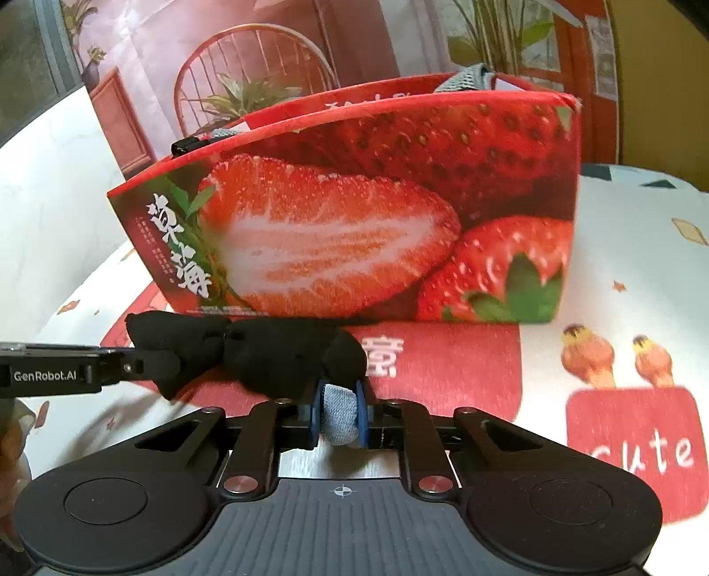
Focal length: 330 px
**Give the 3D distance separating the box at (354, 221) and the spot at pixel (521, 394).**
126 mm

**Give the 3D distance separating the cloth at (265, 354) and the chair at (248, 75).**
621 mm

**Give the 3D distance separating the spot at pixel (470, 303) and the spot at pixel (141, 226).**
237 mm

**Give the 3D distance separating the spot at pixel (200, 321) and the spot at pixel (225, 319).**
16 mm

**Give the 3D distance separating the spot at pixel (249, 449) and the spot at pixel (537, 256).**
157 mm

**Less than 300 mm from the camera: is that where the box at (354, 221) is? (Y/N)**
Y

